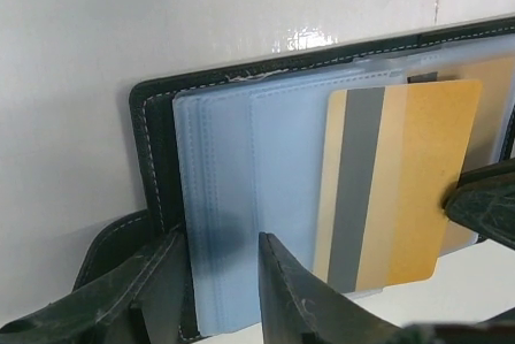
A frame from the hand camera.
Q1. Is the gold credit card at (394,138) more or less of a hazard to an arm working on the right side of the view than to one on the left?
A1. More

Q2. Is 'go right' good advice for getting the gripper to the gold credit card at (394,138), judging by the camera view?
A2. Yes

